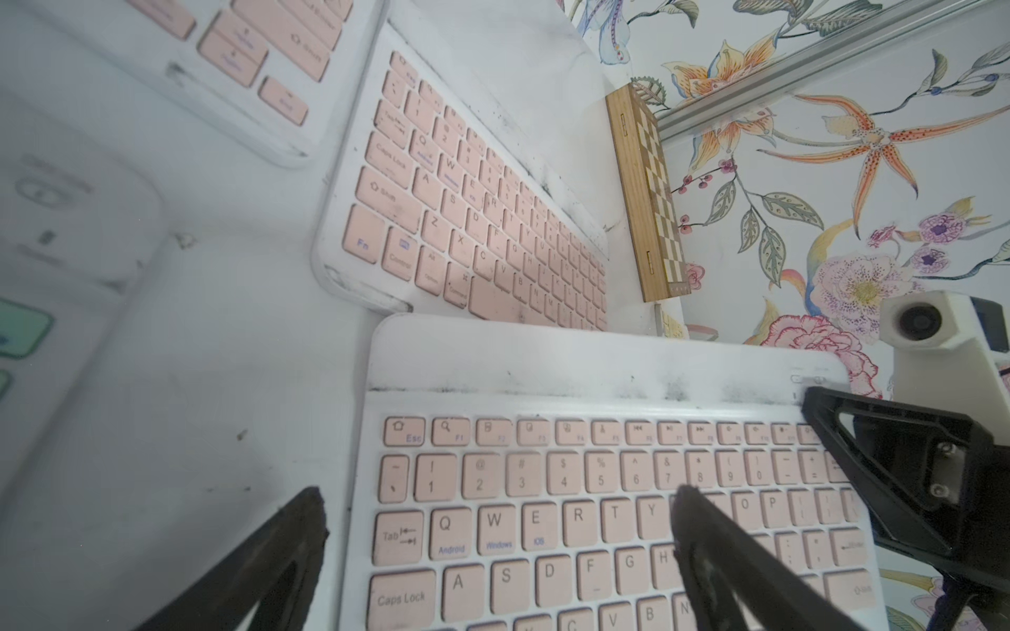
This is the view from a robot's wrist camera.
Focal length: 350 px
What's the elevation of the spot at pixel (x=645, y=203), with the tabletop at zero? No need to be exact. about 21 mm
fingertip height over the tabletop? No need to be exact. about 54 mm
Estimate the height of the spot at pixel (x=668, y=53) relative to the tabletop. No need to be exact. about 57 mm
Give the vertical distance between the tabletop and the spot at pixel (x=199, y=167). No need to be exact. about 0 mm
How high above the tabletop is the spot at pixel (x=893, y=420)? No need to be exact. about 156 mm
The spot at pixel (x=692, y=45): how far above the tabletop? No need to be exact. about 86 mm
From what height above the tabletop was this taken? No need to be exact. about 120 mm
